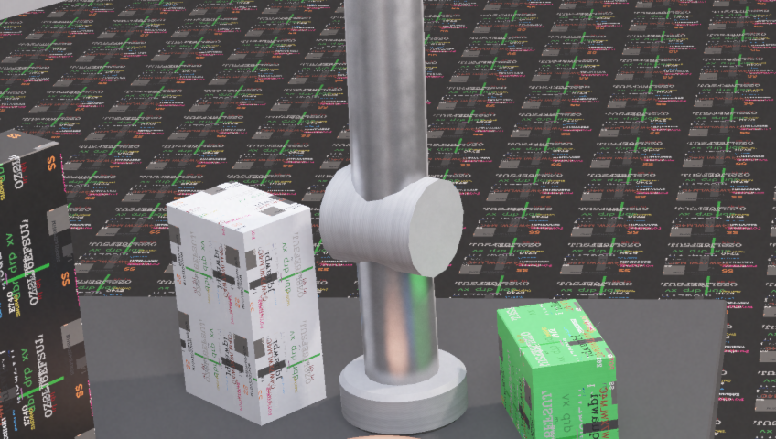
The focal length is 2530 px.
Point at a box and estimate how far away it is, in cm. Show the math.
Location: (247, 301)
Endpoints: (235, 182), (261, 425)
Size in pixels = sqrt((261 - 235)^2 + (425 - 182)^2) = 244 px
Actual size: about 19.3 cm
Distance from the camera = focal length * actual size / size in pixels = 2530 * 19.3 / 244 = 200.1 cm
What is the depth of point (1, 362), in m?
1.743
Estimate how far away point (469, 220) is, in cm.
407.5
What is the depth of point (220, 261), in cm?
193.0
